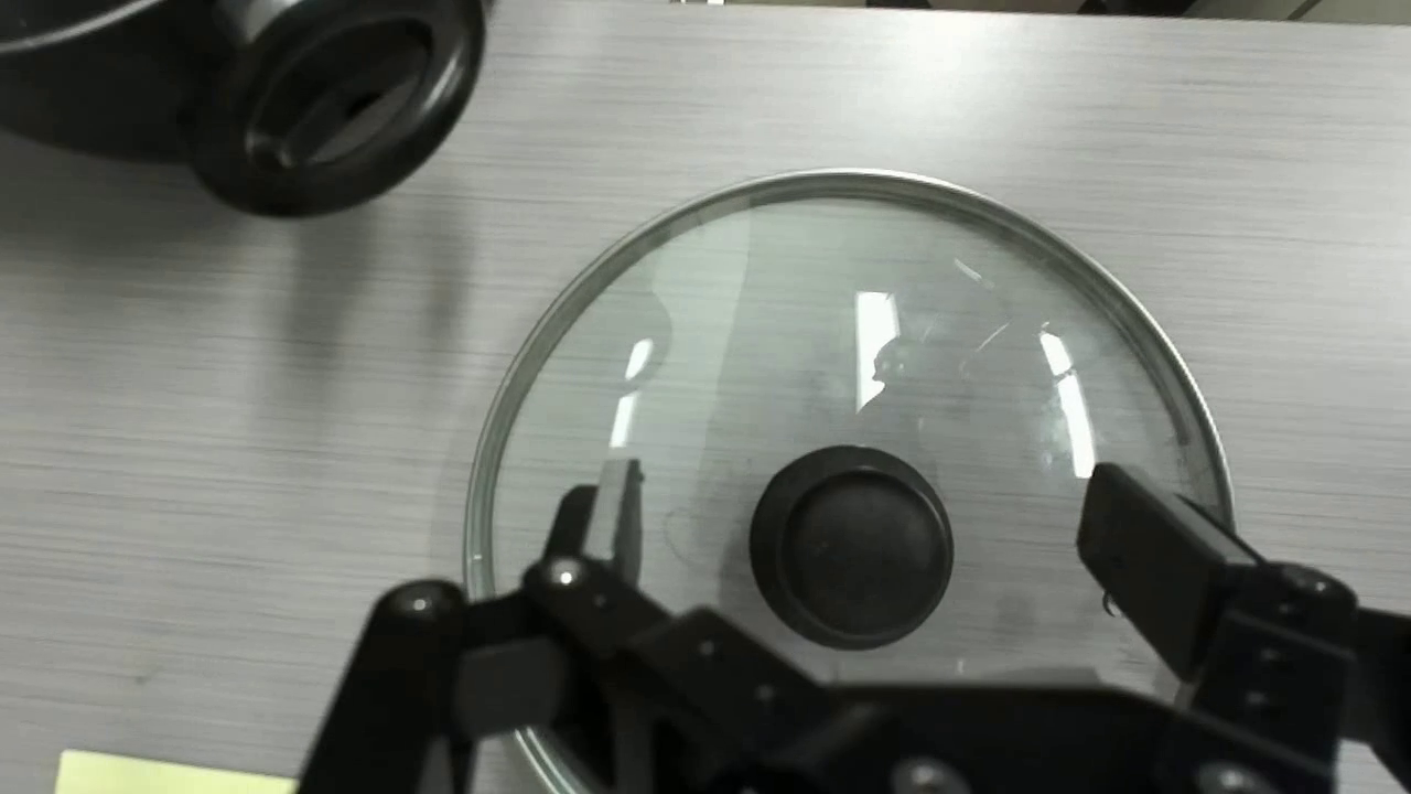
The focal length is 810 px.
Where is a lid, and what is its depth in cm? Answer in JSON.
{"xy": [864, 365], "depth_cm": 28.7}
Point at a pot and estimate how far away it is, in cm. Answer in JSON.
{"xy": [301, 95], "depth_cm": 19.7}
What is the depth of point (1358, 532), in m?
0.273
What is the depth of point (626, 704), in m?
0.096
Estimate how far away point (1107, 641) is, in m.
0.274
